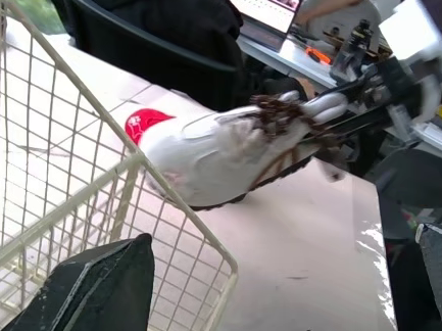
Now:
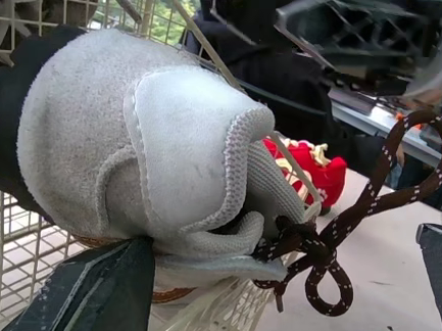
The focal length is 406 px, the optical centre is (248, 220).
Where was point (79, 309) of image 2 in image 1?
on the gripper
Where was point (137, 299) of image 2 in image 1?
on the gripper
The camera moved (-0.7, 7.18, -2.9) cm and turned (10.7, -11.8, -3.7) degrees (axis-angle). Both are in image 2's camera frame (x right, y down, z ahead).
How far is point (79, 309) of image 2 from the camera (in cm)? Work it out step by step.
In image 1: it moves with the camera, so can't triangulate
Depth by eye ≈ 6.3 cm
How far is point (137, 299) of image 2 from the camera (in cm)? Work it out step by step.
In image 1: it moves with the camera, so can't triangulate
Depth by eye ≈ 8.2 cm
